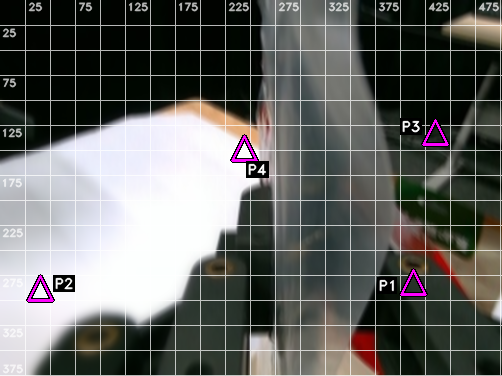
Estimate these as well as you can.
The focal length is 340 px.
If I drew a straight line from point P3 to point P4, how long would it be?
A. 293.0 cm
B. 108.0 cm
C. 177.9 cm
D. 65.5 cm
C
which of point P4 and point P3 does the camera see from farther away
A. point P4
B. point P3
B
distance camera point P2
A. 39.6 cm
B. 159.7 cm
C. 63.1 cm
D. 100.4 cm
A
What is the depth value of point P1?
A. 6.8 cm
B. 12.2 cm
A
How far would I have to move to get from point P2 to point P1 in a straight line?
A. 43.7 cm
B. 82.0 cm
A
